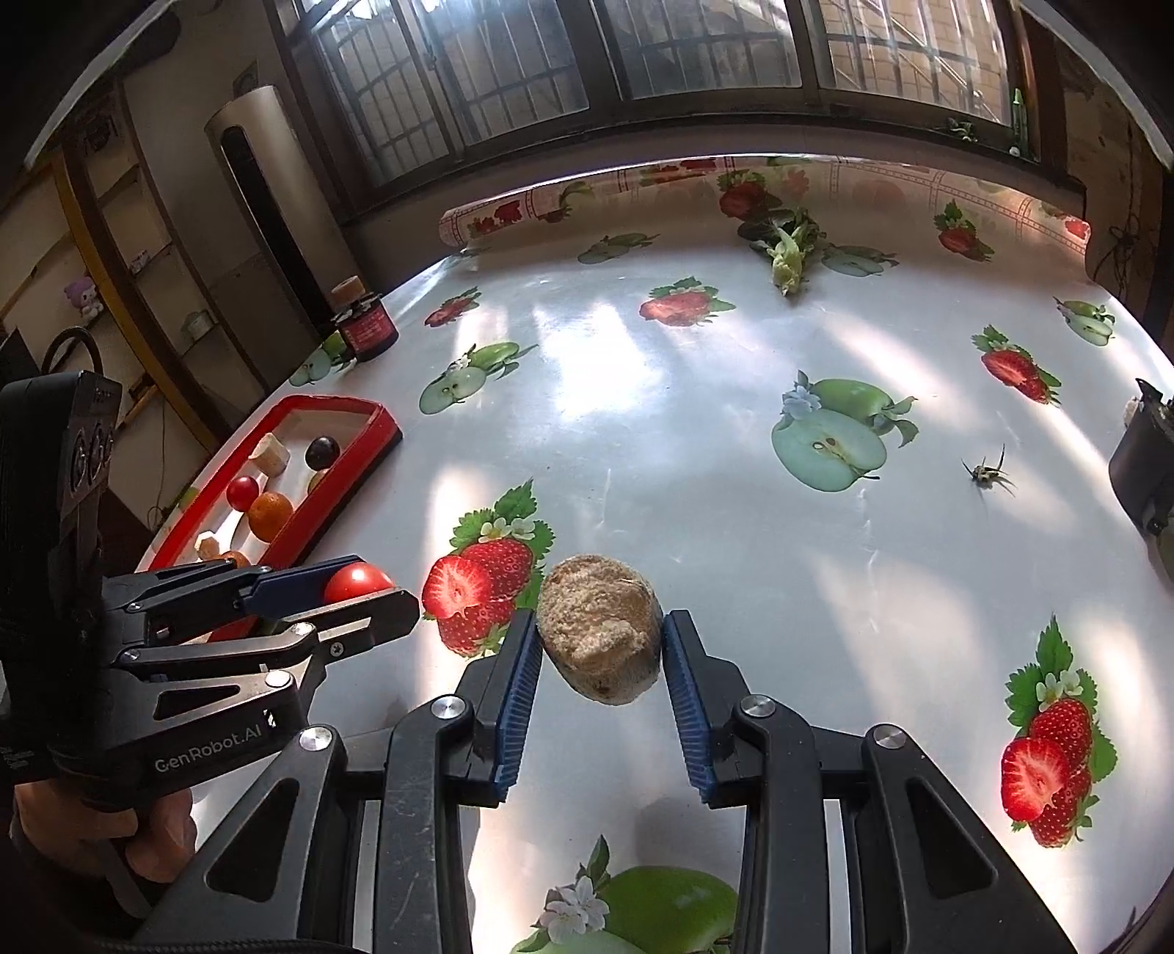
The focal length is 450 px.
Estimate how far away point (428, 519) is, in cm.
24.2
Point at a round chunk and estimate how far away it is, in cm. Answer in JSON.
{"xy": [601, 614], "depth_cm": 11.1}
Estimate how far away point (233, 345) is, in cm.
145.3
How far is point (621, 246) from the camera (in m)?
0.461
